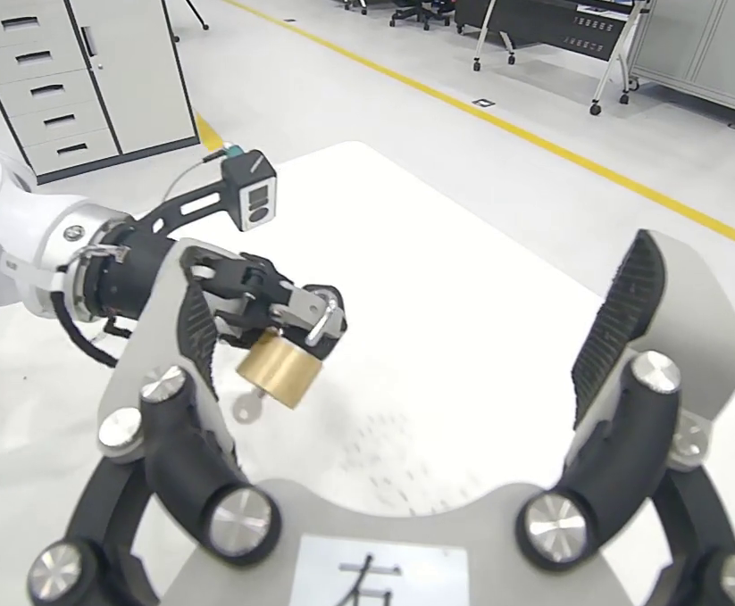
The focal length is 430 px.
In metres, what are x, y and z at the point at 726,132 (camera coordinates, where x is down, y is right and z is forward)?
(-0.996, 2.161, 2.239)

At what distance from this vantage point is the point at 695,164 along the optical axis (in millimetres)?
1990

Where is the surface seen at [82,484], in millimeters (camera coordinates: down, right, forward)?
(148, -231, 362)

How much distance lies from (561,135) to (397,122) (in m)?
0.94

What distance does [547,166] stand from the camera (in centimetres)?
199.7

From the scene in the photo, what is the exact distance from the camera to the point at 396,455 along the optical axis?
361 mm

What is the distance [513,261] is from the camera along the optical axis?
0.50m

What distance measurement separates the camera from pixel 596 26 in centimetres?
237.3

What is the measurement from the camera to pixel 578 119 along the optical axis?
93.58 inches

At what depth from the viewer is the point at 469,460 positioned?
0.35 m

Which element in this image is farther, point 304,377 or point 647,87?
point 647,87

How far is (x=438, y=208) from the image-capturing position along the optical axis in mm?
581

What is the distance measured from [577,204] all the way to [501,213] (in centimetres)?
35.6

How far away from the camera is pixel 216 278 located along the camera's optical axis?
0.857 feet

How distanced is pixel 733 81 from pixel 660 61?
463mm

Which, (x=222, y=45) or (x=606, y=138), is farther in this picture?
(x=222, y=45)

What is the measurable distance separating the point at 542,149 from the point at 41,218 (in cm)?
229.8

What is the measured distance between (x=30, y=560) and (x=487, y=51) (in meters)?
4.12

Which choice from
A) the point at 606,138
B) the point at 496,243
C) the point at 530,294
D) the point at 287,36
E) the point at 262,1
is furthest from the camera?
the point at 262,1

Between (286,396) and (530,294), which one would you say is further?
(530,294)

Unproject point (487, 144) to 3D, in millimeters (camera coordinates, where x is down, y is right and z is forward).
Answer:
(-855, 661, 2169)

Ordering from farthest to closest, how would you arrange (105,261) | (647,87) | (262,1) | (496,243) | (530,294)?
1. (262,1)
2. (647,87)
3. (496,243)
4. (530,294)
5. (105,261)

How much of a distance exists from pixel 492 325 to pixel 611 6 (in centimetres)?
293.5
